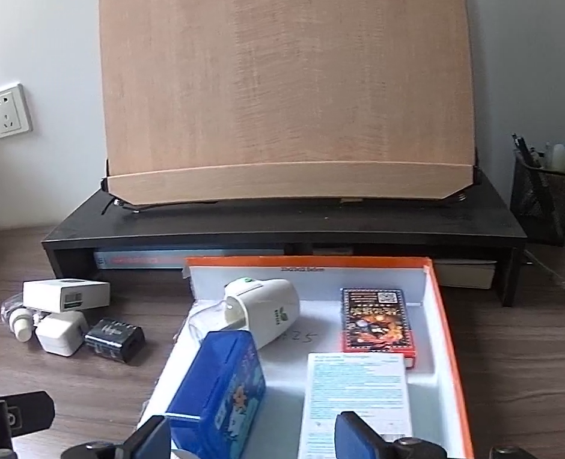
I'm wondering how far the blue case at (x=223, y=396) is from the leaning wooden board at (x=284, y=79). 30.8 cm
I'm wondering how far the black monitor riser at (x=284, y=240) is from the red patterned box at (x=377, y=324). 11.1 cm
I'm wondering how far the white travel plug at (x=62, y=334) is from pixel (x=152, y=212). 16.0 cm
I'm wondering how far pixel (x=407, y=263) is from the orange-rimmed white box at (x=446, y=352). 11.4 cm
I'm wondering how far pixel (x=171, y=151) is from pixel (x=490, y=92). 39.2 cm
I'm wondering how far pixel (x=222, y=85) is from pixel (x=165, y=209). 14.4 cm
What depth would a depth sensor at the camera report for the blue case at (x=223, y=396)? 25.2 cm
